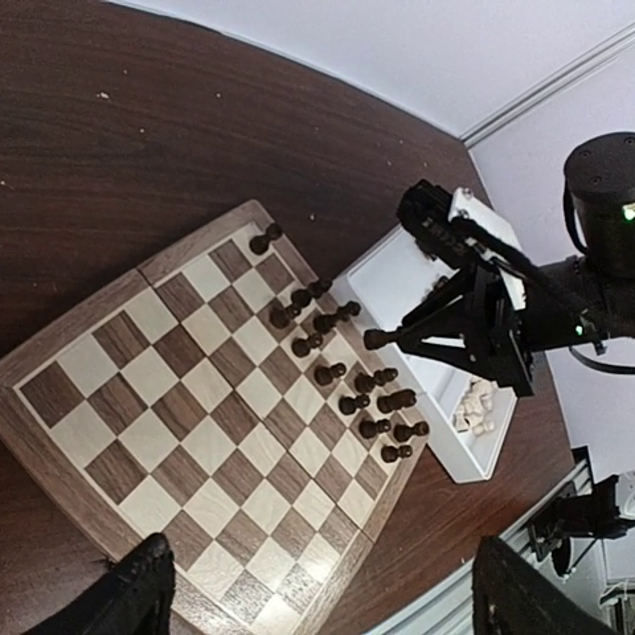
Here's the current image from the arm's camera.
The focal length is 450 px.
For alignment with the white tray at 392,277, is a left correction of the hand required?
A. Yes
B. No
B.
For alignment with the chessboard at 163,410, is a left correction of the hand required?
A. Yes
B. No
A.
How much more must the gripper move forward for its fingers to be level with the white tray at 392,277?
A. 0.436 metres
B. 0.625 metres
A.
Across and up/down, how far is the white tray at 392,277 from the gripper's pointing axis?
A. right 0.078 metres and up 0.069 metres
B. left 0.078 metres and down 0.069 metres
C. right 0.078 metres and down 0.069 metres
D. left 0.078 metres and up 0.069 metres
C.
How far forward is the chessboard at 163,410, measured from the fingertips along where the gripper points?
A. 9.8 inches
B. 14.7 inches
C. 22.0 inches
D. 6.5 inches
D.
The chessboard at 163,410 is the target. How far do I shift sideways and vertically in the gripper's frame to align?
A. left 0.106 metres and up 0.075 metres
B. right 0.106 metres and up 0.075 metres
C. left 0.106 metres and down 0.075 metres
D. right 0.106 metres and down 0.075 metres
C.
